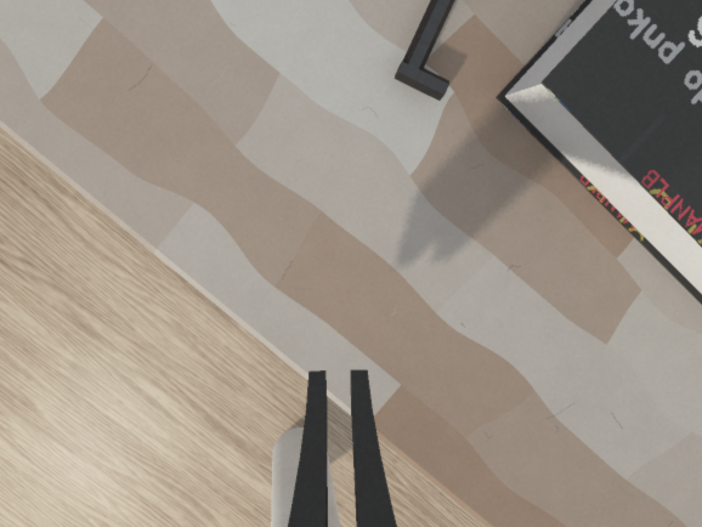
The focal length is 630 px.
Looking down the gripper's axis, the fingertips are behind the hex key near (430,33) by 5.6 cm.
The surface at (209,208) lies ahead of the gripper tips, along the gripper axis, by 3.7 cm.
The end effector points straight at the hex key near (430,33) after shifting 2.6 cm right and 7.7 cm up.
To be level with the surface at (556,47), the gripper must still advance 5.3 cm.
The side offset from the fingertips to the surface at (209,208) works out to 3.6 cm left.
